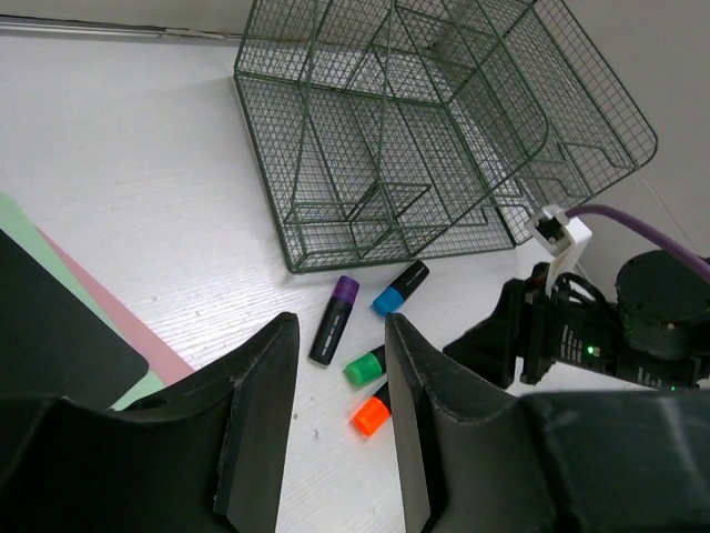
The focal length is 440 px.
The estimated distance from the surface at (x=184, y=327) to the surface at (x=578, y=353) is 34.6 cm.
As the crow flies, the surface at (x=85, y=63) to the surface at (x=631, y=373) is 62.0 cm.
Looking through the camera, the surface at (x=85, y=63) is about 48.1 cm away.
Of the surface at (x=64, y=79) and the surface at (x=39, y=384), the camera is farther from the surface at (x=64, y=79).
